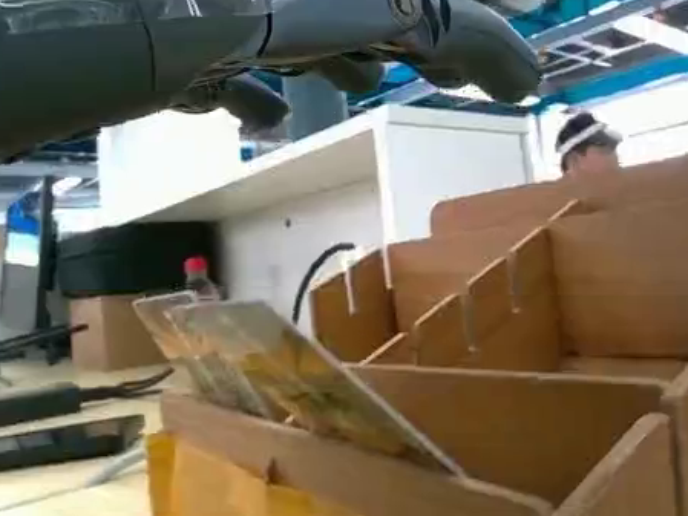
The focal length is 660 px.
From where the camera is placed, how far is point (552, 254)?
0.789 ft

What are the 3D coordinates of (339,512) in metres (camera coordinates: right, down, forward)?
(-0.001, 0.058, 0.152)

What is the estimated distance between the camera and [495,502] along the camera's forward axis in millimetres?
110

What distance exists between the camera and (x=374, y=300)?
1.034 feet

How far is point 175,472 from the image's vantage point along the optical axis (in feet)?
0.79

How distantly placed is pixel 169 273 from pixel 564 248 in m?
0.92

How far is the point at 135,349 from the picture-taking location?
102.6cm

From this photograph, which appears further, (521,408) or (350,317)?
(350,317)

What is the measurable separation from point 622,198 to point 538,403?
0.13 metres

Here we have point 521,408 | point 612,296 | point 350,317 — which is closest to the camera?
point 521,408

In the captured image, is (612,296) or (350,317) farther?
(350,317)

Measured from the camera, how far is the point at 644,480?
10.8 cm

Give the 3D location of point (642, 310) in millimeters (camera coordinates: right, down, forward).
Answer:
(99, 17, 215)

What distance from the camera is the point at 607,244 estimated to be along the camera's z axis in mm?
223

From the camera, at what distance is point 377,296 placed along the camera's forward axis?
0.32m

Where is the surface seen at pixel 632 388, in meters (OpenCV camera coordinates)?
(0.054, 0.024, 0.122)

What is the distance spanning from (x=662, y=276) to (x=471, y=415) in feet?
0.31

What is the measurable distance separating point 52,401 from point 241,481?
0.55 m

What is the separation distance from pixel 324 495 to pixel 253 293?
89.2 centimetres

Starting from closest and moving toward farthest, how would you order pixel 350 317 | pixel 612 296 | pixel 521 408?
pixel 521 408, pixel 612 296, pixel 350 317

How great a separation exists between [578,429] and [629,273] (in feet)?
0.33

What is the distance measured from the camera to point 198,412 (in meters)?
0.22
